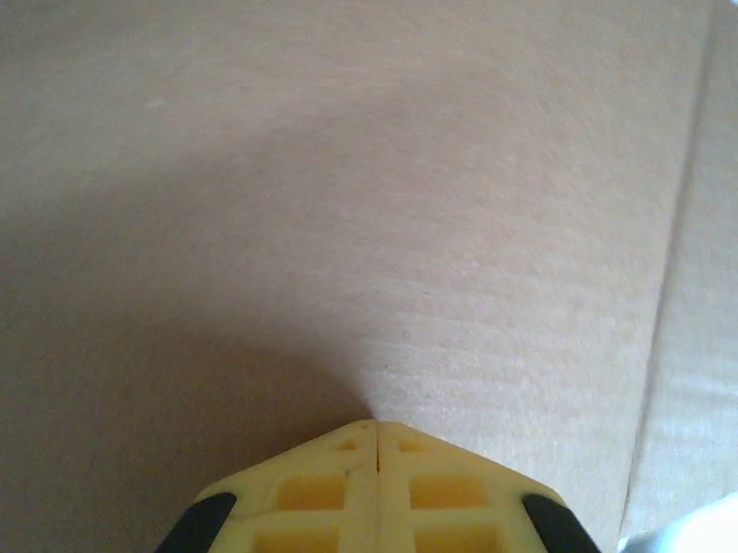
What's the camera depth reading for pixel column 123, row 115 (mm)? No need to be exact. 75 millimeters
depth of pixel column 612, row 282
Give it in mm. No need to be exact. 119 millimeters
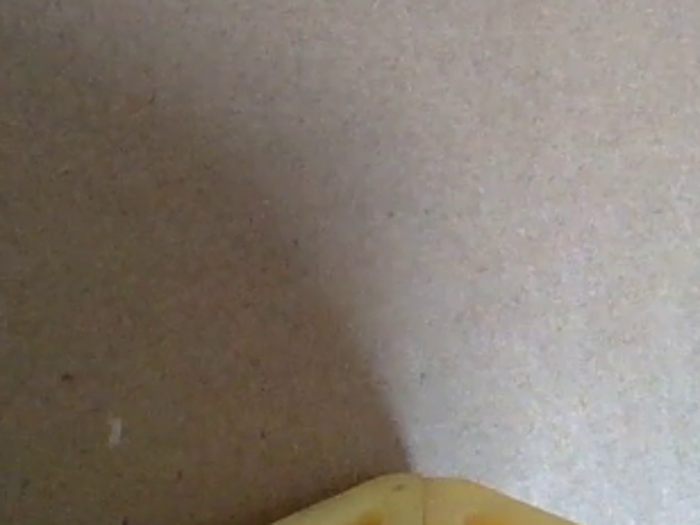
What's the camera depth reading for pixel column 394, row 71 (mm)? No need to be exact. 88 millimeters
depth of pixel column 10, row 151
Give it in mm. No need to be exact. 69 millimeters
